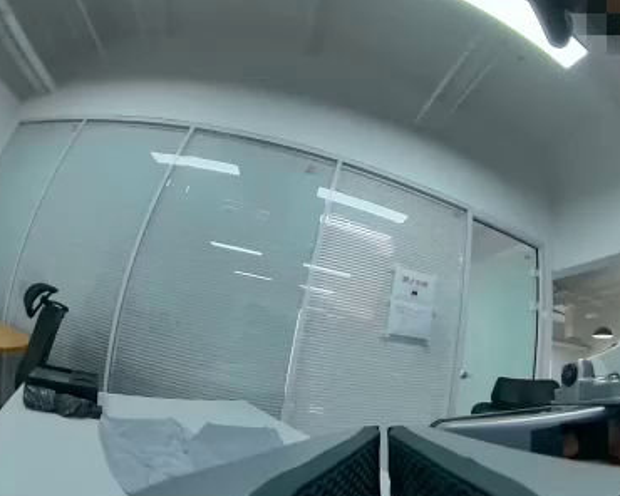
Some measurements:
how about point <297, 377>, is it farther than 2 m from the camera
no
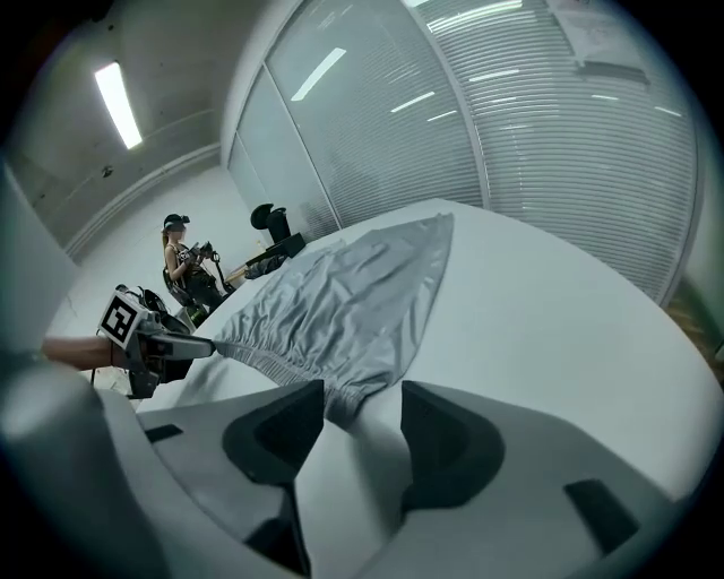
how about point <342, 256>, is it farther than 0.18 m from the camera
yes
